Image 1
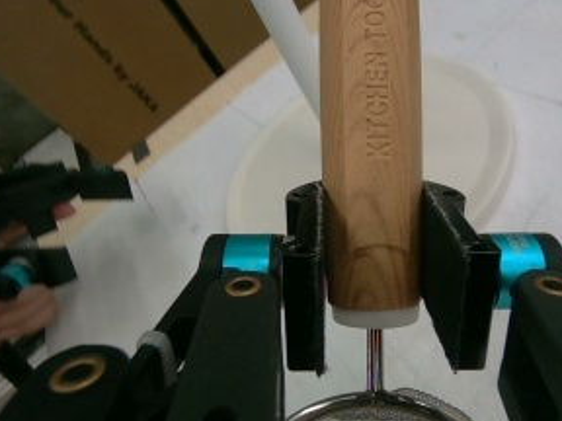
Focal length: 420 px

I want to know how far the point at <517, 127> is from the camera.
25.0 cm.
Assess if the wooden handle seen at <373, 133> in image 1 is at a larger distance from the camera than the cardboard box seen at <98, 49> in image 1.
Nope.
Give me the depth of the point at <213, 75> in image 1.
193.4 cm.
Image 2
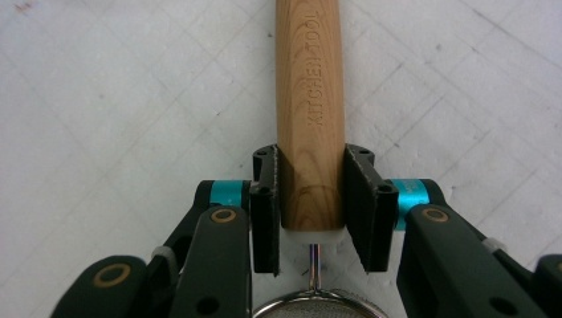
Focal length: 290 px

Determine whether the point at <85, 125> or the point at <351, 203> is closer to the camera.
The point at <351, 203>.
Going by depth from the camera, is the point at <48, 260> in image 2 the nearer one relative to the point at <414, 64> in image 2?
Nope.
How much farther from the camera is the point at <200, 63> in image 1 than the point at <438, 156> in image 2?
177.8 cm.
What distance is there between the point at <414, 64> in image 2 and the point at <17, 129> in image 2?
17.9 cm.
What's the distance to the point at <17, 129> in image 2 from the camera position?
13.6 cm.
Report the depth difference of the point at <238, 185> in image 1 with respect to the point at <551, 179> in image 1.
11.7 cm.
